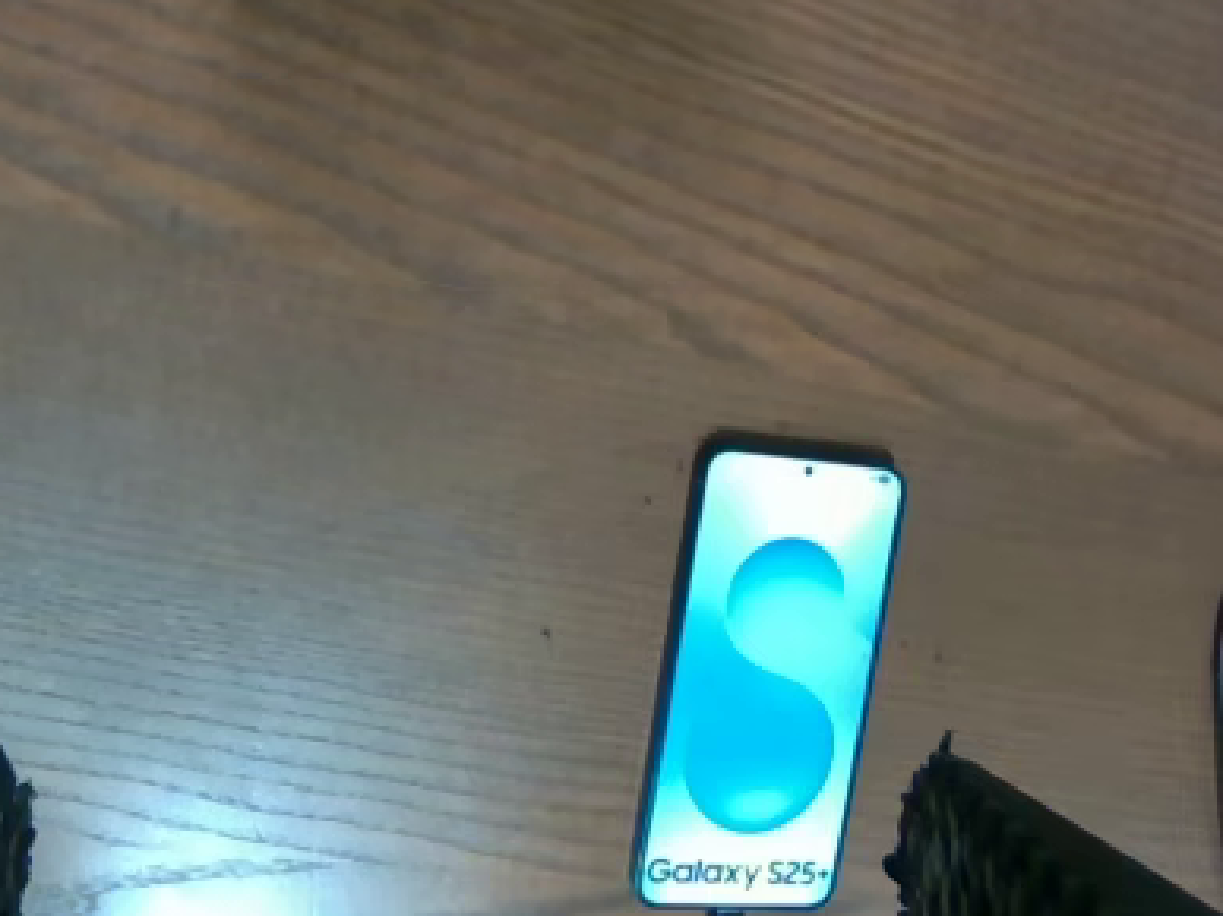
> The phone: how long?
I'd guess 6.3 inches.
